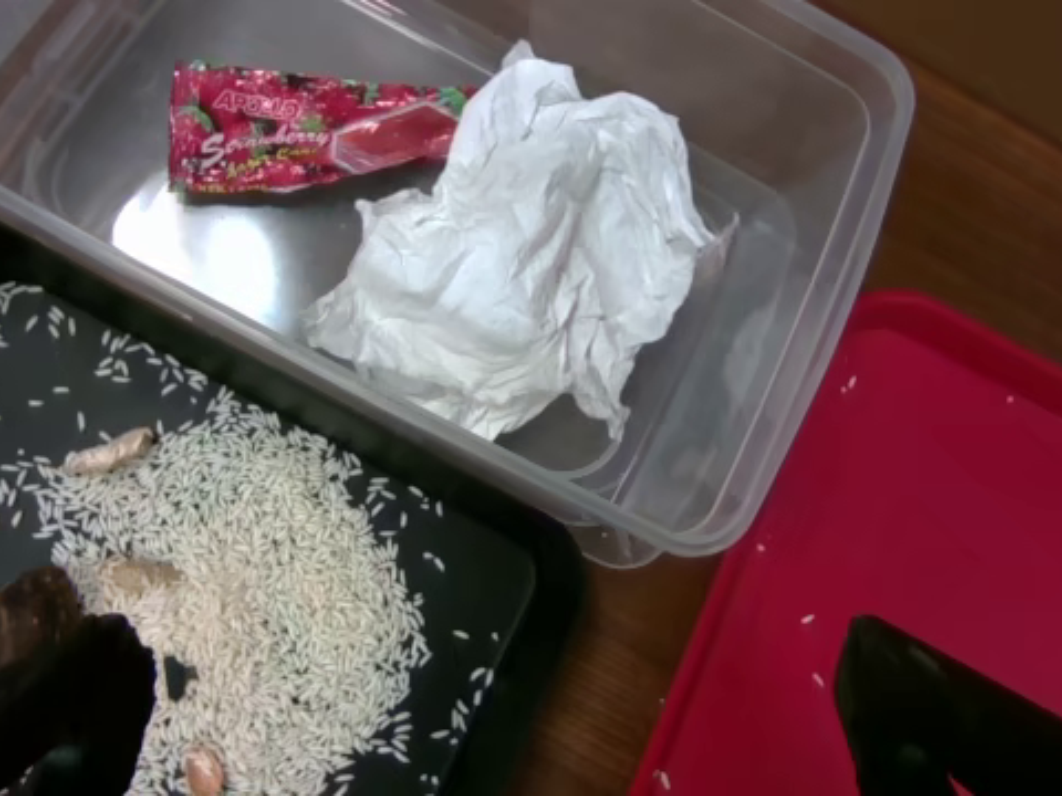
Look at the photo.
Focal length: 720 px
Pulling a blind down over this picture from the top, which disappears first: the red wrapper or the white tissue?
the red wrapper

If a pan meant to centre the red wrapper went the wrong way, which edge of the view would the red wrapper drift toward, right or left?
left

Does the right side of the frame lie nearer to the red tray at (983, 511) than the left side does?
yes

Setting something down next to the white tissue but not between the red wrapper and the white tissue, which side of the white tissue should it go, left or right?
right

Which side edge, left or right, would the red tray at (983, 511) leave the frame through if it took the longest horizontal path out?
left

